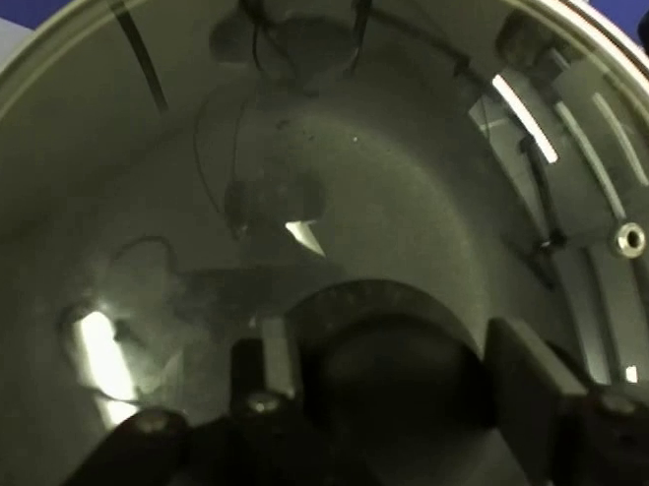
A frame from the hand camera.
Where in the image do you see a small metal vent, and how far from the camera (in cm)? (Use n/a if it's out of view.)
x=630, y=240, 24.3 centimeters

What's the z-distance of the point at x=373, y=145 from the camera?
29.1 centimeters

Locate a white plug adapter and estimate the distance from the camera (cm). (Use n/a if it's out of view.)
n/a

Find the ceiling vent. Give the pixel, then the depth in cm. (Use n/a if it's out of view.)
n/a

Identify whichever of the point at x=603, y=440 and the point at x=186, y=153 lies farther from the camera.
the point at x=186, y=153

